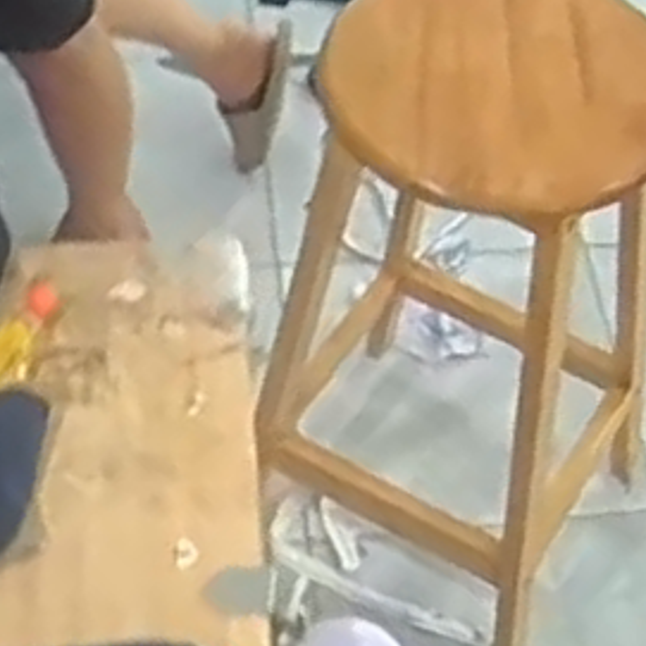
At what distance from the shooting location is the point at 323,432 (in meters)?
1.662

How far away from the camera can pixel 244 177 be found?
182.1 cm

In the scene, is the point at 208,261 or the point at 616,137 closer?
the point at 208,261

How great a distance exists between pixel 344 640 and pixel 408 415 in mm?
888

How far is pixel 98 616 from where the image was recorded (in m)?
0.609

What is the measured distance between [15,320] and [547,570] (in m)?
0.887

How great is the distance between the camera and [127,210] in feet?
5.341

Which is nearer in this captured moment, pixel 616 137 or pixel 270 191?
pixel 616 137

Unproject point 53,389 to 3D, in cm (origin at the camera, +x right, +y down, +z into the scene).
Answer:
(-12.8, 3.2, 68.0)

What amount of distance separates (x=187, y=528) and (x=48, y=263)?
0.176 m

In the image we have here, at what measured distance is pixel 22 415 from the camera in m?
0.663

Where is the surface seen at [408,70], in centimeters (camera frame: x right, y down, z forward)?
(6.5, -19.1, 105.7)

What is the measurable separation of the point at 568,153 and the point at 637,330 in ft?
1.450

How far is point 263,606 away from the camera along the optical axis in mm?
610

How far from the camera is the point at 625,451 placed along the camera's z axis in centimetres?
154.8

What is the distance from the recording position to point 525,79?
41.68 inches

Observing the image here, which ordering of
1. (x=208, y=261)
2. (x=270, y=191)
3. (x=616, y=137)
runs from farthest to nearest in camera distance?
(x=270, y=191) → (x=616, y=137) → (x=208, y=261)

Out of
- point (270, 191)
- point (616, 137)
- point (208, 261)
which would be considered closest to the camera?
point (208, 261)

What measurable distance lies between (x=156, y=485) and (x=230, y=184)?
3.903 ft

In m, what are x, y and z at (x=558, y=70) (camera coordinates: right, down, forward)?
(0.180, -0.193, 1.060)

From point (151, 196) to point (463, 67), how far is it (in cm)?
79.0

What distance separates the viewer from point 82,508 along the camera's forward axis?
0.644 meters
